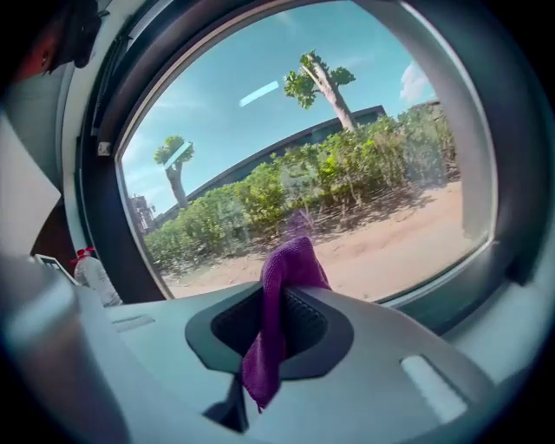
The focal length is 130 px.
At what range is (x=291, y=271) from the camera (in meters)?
0.10

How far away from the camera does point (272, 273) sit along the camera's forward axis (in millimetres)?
95

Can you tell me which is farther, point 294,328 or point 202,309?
point 294,328

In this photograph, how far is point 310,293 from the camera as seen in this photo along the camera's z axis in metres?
0.08

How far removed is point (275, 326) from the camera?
0.09 meters

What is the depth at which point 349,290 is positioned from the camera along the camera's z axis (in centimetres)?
31.0

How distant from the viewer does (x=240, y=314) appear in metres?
0.07

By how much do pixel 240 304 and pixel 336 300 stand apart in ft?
0.20

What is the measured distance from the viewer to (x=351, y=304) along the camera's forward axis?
2.40 inches

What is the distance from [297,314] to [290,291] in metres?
0.02

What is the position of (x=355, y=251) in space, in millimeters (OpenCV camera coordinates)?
(416, 181, 601)

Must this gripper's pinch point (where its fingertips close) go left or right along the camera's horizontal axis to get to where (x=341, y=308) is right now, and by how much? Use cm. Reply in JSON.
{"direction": "right", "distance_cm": 4.4}

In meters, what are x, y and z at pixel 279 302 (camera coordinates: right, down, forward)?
(0.003, 0.068, 0.092)

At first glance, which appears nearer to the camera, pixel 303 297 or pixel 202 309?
pixel 202 309

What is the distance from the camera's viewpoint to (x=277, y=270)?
9.5 cm

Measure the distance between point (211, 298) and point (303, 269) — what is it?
0.07m

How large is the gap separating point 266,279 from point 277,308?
0.03 metres

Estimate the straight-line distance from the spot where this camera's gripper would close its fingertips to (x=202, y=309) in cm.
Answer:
6.0

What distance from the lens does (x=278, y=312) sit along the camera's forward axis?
0.09 meters

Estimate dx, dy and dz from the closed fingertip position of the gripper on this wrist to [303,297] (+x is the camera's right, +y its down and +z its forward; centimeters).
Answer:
(2.5, 0.0, -2.8)

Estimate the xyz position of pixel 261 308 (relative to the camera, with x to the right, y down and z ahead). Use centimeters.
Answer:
(-1.1, 7.1, 8.9)

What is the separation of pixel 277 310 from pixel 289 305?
11 millimetres

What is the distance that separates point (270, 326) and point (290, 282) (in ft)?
0.13
